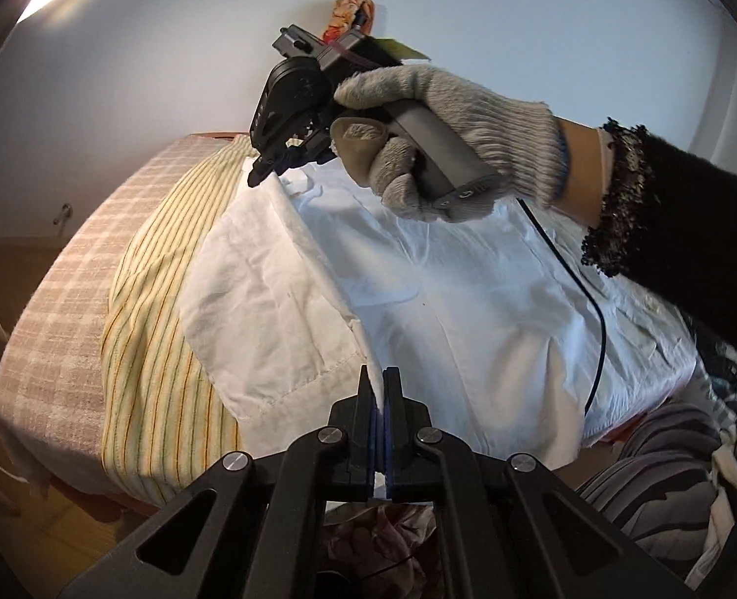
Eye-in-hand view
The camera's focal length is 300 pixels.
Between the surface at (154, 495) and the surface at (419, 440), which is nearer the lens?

the surface at (419, 440)

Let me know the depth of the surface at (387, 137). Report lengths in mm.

155 mm

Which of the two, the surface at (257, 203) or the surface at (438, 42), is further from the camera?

the surface at (438, 42)

